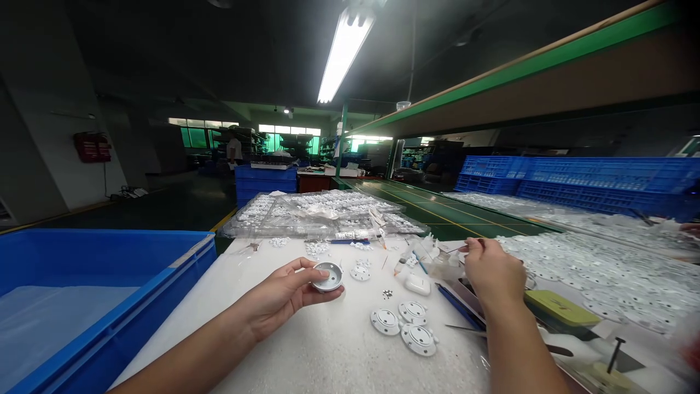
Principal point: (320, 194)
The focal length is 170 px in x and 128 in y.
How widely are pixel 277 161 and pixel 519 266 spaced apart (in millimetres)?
1755

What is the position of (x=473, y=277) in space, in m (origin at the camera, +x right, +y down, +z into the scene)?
(0.225, 0.162, 0.252)

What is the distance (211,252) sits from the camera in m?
0.427

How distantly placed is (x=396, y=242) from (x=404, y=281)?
187 millimetres

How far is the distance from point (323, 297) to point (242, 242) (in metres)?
0.370

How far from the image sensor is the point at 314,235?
496 mm

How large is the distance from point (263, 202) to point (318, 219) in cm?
33.7

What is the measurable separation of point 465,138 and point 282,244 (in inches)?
427.80

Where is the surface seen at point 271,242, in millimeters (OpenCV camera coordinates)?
(-133, 172, 471)

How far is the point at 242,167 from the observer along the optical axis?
1.779 meters

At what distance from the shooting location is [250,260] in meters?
0.389

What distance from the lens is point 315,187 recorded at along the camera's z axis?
2.029 meters

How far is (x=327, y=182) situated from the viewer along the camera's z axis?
6.886 ft

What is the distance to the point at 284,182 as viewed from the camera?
1.978m

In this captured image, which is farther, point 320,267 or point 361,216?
point 361,216

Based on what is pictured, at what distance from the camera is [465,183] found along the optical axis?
169.8 cm

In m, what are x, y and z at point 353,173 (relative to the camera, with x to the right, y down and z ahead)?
(0.396, -0.337, 2.051)

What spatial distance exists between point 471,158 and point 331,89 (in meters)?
1.584

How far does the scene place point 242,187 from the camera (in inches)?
80.07
